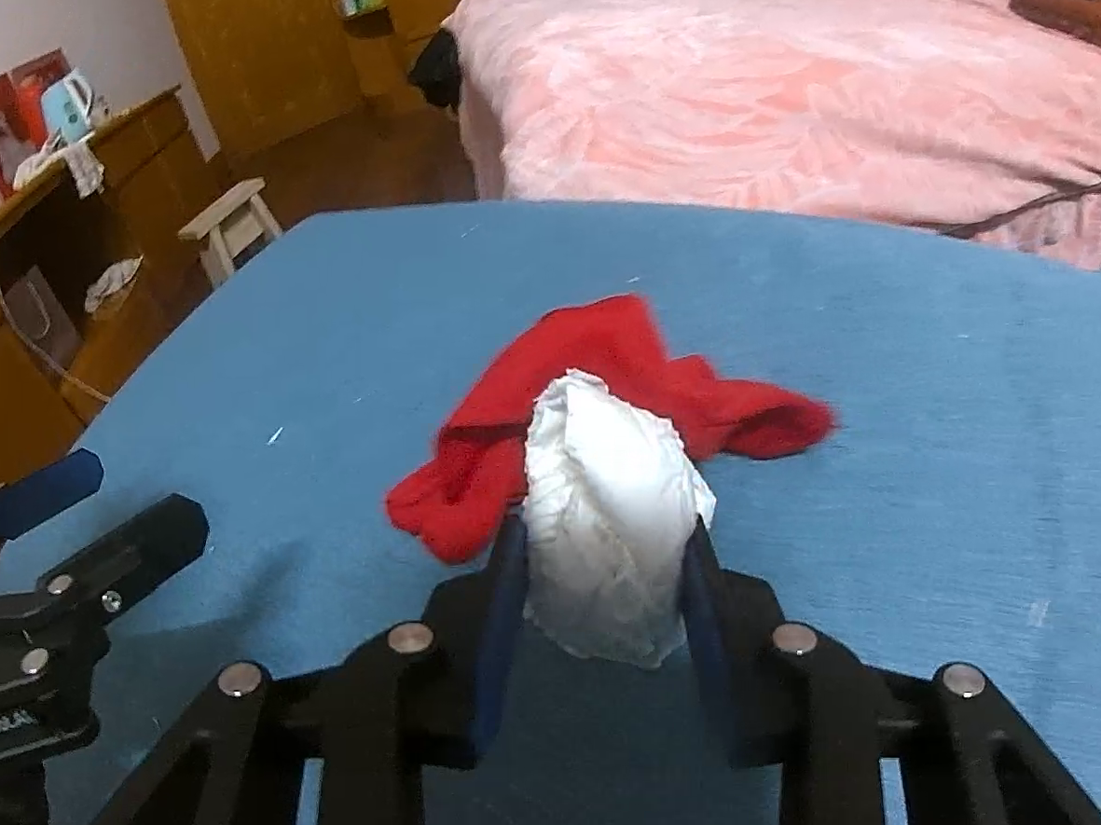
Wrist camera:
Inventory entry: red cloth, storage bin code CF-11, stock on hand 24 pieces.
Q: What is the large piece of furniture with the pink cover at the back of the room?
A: A bed
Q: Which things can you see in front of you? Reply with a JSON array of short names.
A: ["red cloth", "crumpled white wad", "blue table", "black grippers", "bed with pink cover", "wooden stool", "wooden desk"]
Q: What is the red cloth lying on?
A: The blue tabletop
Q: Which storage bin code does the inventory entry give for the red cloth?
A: The storage bin code for the red cloth is CF-11.
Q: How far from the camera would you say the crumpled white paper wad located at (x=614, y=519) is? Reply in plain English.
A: Approximately 10.8 cm.
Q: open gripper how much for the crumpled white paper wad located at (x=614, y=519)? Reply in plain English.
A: About 3.4 cm across.
